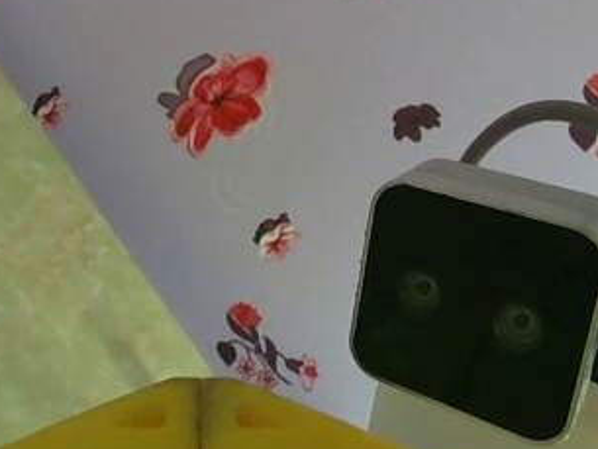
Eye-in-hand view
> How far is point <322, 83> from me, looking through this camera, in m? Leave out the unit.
0.696
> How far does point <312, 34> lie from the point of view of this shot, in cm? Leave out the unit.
69.0
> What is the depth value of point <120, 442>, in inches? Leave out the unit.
3.0
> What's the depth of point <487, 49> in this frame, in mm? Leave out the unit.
656
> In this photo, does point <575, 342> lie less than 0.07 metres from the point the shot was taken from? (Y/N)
N
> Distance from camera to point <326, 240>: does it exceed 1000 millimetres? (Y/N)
N
